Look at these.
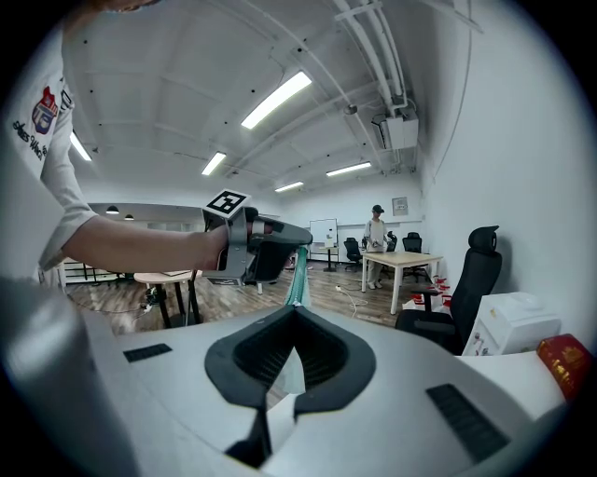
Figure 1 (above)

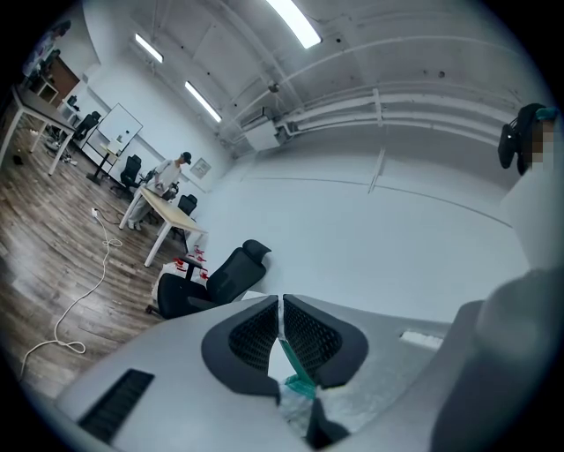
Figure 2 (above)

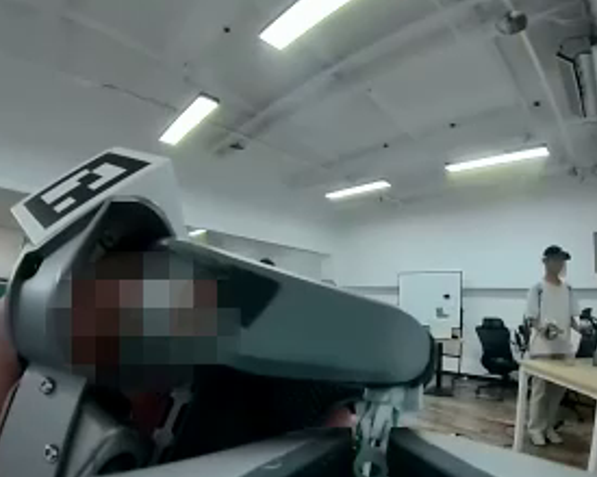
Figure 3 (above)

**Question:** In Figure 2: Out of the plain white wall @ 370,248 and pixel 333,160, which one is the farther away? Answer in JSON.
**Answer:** {"value": "pixel 333,160"}

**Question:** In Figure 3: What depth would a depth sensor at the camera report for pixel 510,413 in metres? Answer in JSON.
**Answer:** {"value_m": 2.80}

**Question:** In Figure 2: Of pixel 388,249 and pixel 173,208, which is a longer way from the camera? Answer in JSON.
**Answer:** {"value": "pixel 173,208"}

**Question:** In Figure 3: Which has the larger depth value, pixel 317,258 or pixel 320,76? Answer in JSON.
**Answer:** {"value": "pixel 317,258"}

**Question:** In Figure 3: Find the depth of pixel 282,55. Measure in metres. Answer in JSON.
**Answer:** {"value_m": 3.40}

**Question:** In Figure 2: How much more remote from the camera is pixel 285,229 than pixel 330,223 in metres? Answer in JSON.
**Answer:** {"value_m": 0.25}

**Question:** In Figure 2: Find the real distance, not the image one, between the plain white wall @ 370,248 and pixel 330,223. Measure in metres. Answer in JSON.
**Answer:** {"value_m": 0.41}

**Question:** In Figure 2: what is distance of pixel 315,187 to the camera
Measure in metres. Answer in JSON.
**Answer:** {"value_m": 1.52}

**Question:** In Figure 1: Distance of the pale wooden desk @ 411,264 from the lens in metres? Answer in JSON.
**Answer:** {"value_m": 1.62}

